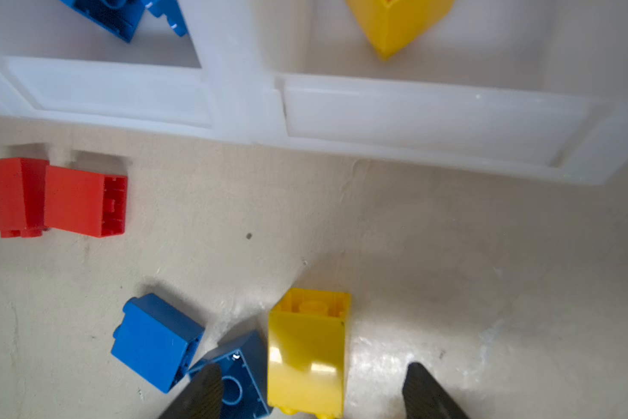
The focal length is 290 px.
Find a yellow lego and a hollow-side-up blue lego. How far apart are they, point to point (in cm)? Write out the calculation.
Yellow lego: pixel (307, 348), depth ≈ 11.7 cm
Hollow-side-up blue lego: pixel (237, 379), depth ≈ 13.6 cm
Difference in the image plane ≈ 4.0 cm
Depth difference = 13.6 − 11.7 = 1.9 cm
Total distance = √(difference in the image plane² + depth difference²) = √(4.0² + 1.9²) = 4.4 cm
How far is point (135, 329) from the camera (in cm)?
15.2
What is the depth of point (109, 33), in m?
0.16
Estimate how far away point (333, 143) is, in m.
0.11
